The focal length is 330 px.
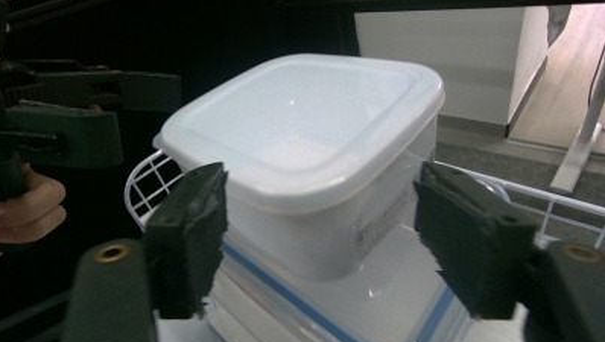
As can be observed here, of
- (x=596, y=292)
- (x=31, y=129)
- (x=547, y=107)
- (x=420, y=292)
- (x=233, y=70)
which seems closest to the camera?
(x=596, y=292)

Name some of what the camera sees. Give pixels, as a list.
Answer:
- tub (307, 129)

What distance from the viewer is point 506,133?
159.6cm

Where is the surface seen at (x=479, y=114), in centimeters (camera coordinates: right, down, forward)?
(86.6, -27.6, 162.7)

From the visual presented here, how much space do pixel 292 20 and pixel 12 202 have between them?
1.390m

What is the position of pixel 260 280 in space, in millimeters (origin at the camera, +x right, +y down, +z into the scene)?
(-22, 56, 170)

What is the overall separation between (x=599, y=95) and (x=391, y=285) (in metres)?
1.616

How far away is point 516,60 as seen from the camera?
1370mm

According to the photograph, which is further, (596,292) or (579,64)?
(579,64)

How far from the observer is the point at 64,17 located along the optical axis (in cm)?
87.4

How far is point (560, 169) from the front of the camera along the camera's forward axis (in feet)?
4.371

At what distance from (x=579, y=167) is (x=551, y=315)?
5.331ft

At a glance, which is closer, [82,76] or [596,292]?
[596,292]

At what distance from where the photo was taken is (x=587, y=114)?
4.446 ft

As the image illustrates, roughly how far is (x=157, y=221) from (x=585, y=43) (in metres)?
2.804

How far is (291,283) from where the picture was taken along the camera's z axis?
162 mm

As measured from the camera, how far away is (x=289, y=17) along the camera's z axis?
1.395 m

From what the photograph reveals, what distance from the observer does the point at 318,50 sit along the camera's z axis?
4.709ft
